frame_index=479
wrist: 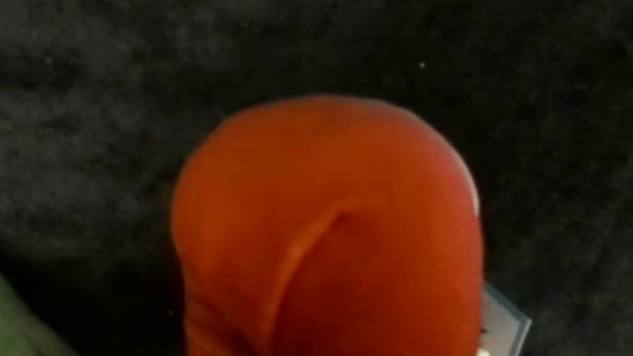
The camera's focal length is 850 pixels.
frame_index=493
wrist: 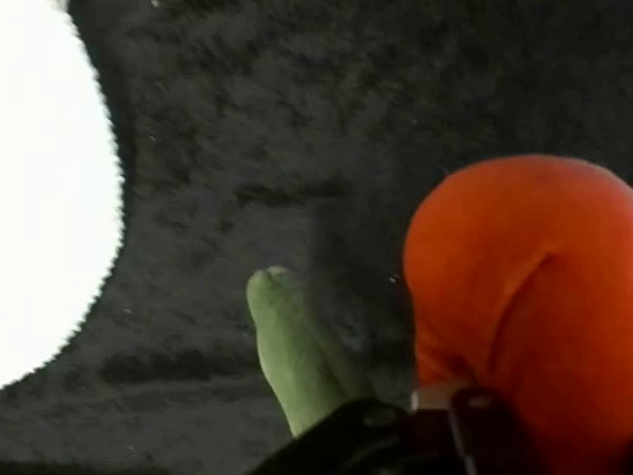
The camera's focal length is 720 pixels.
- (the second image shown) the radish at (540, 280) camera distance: 123 mm
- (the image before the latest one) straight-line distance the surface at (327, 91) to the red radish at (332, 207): 82 mm
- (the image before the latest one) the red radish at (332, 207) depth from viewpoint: 129 mm
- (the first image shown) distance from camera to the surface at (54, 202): 202 mm
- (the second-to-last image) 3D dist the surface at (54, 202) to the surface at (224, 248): 83 mm
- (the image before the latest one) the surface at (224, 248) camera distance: 135 mm
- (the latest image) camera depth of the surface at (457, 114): 303 mm
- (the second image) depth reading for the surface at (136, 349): 340 mm
